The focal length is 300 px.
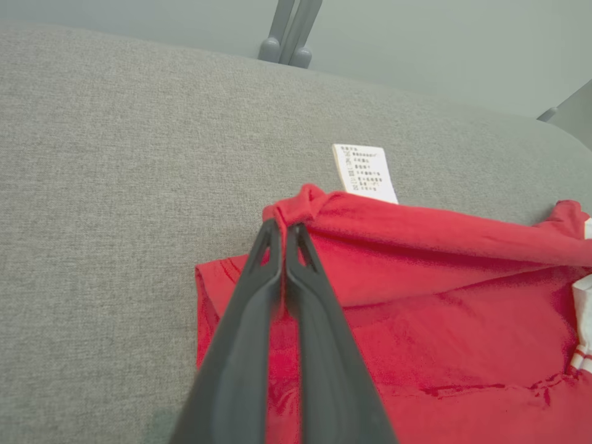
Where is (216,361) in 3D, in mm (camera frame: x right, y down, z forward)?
(-16, 28, 60)

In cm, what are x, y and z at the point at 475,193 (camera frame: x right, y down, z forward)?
(17.9, -2.9, 31.3)

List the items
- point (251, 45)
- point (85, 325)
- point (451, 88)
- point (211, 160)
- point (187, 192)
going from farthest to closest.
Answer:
point (451, 88), point (251, 45), point (211, 160), point (187, 192), point (85, 325)

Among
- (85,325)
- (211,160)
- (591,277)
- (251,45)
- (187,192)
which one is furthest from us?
(251,45)

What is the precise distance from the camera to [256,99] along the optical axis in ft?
0.890

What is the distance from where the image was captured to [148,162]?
19.5 cm

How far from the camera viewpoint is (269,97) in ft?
0.917

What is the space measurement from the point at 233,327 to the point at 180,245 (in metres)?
0.122

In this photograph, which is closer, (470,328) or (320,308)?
(320,308)

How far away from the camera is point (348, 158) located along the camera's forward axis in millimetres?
269

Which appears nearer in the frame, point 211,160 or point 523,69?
point 211,160

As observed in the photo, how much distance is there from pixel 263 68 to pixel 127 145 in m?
0.176

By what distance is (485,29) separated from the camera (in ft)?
2.188

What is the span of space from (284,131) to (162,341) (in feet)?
0.611

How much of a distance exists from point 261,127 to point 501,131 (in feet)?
1.195

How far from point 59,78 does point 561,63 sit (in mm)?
1123

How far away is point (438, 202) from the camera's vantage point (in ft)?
0.924

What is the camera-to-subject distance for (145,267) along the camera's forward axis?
162 millimetres

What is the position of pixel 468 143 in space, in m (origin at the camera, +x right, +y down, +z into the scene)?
(0.204, -0.094, 0.368)

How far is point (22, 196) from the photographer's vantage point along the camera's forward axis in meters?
0.156

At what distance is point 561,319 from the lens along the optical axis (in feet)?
0.872

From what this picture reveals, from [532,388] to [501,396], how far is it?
3.9 centimetres

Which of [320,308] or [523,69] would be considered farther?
[523,69]
